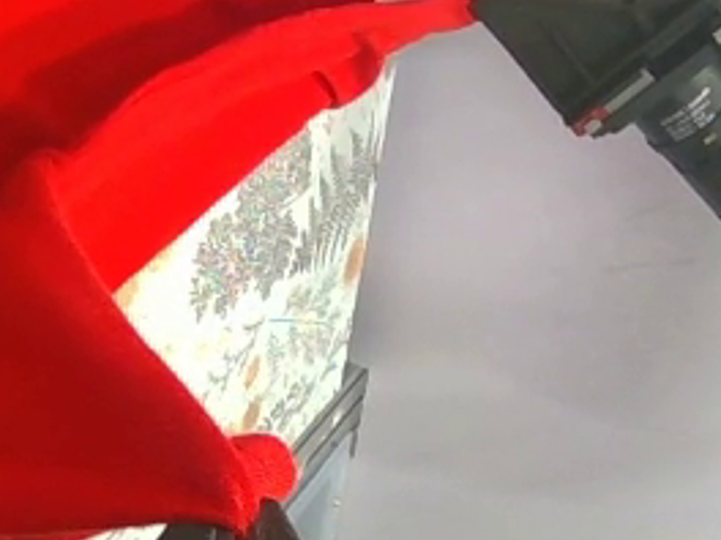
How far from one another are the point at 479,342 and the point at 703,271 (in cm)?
18.0

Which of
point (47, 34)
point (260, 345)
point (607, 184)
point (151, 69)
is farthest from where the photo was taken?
point (607, 184)

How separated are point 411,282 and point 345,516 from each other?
0.255 meters

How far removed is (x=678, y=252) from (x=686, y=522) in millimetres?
228

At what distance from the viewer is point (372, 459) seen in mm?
968

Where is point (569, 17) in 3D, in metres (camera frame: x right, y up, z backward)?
(0.110, 0.133, -0.601)

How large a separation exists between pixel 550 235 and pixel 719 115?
0.780 feet

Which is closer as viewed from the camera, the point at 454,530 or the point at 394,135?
the point at 394,135

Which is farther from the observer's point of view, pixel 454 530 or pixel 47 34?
pixel 454 530

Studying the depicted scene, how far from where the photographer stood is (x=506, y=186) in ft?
2.713

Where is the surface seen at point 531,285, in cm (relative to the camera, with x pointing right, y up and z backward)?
(13.0, -1.3, -85.2)

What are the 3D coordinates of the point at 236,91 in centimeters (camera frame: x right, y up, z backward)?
(-5.4, 7.7, -47.0)

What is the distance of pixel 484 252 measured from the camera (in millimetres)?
854

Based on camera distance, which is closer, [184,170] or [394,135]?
[184,170]

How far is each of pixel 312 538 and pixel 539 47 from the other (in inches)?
20.08

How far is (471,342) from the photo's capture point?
88.9cm

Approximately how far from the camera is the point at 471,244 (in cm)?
85.4

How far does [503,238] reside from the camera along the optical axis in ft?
2.767

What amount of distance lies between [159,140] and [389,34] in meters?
0.159

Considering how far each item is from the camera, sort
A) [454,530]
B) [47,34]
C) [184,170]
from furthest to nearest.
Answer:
[454,530]
[184,170]
[47,34]

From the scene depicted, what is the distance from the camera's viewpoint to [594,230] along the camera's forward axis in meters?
0.818

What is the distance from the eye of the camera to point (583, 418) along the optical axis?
2.881ft

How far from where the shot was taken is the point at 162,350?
52.9 cm
